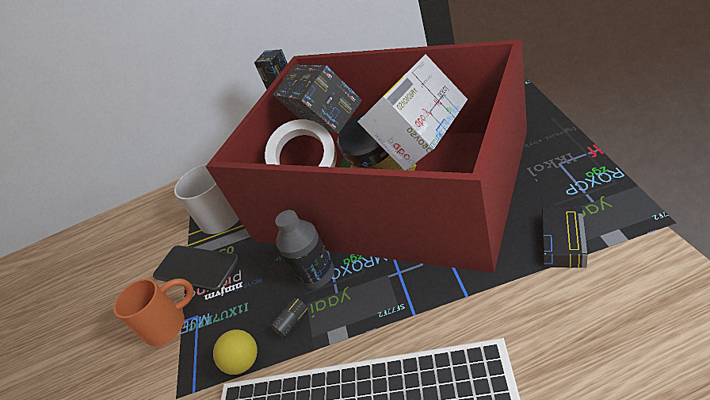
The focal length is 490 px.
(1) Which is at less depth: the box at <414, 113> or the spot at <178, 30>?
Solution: the box at <414, 113>
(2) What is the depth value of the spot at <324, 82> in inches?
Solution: about 27.9 inches
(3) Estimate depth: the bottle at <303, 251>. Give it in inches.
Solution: about 26.3 inches
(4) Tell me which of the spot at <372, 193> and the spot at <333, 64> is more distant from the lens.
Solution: the spot at <333, 64>
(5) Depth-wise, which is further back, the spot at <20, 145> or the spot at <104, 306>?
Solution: the spot at <20, 145>
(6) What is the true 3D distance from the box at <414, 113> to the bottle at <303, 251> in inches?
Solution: about 9.3 inches
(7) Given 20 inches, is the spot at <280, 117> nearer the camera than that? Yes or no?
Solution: no
